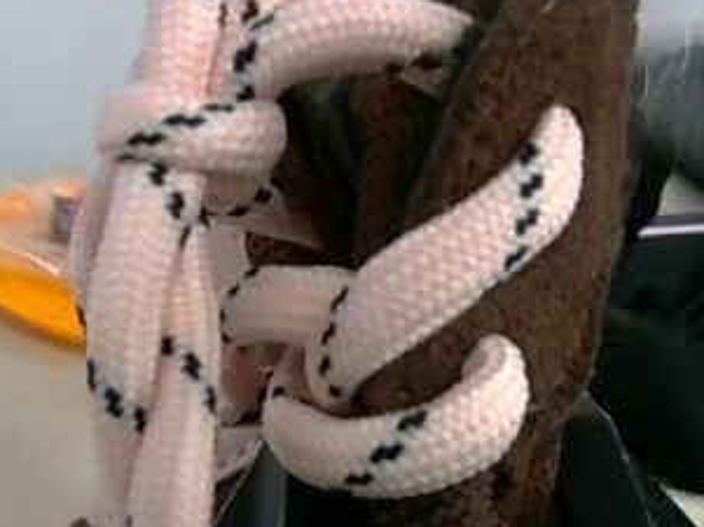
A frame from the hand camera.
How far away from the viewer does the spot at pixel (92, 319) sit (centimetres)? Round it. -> ~6 centimetres
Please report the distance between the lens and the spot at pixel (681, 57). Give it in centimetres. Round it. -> ~9 centimetres
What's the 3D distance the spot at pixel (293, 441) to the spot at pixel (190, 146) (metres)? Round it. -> ~0.02 metres
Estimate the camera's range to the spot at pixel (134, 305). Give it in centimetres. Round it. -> ~6 centimetres
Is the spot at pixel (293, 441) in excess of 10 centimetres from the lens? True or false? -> false
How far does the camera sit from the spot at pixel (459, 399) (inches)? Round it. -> ~2 inches
